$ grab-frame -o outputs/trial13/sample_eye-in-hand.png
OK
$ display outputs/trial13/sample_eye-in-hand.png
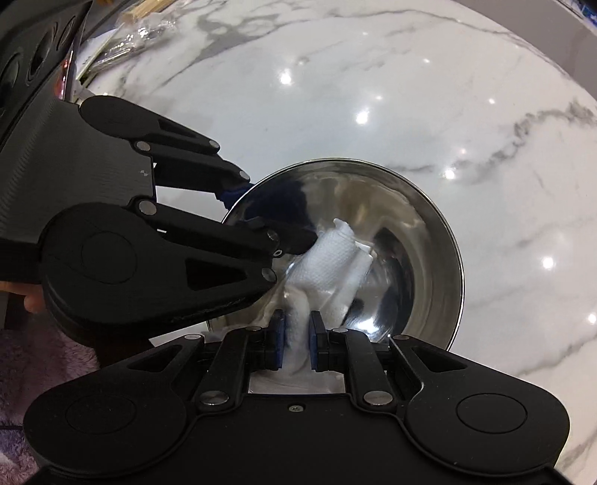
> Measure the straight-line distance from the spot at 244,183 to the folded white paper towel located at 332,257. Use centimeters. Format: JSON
{"value_cm": 5.8}
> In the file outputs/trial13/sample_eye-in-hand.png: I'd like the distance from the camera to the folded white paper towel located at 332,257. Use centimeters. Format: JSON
{"value_cm": 13.8}
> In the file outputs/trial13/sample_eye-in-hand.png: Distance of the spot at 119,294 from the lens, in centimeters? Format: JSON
{"value_cm": 5.8}
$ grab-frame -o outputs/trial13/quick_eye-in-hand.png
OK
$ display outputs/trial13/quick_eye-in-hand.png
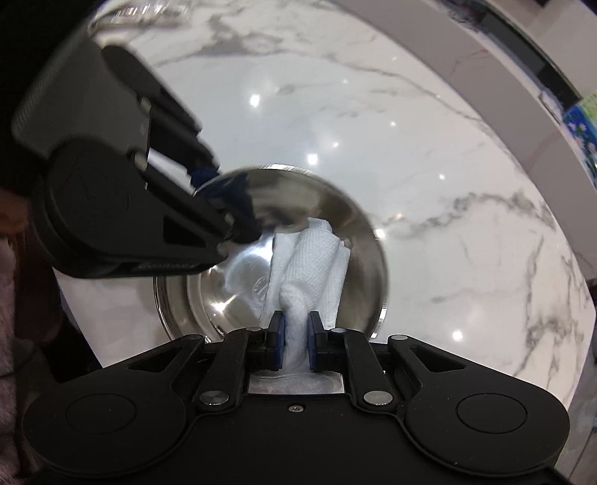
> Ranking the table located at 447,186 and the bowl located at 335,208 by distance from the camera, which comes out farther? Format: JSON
{"value": "table"}
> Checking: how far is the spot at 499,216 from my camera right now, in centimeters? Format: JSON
{"value_cm": 29.6}
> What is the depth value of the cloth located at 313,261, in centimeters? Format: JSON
{"value_cm": 14.2}
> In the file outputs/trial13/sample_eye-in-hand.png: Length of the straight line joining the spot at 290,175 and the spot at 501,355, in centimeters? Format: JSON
{"value_cm": 19.5}
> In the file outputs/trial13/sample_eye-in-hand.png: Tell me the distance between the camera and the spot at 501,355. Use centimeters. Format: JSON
{"value_cm": 15.7}
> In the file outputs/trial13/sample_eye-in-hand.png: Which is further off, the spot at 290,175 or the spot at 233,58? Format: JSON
{"value": "spot at 233,58"}
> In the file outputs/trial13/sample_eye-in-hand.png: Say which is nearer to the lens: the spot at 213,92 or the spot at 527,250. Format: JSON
{"value": "spot at 527,250"}
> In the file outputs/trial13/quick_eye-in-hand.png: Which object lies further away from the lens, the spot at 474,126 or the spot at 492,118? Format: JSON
{"value": "spot at 492,118"}
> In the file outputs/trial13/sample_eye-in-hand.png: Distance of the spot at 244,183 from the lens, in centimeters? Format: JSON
{"value_cm": 13.9}
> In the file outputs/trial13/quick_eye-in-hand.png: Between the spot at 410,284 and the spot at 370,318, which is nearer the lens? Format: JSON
{"value": "spot at 370,318"}
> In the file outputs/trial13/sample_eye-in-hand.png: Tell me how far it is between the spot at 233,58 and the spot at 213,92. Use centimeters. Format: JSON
{"value_cm": 5.5}
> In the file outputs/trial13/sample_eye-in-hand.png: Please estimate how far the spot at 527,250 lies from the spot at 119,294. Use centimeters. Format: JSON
{"value_cm": 25.1}
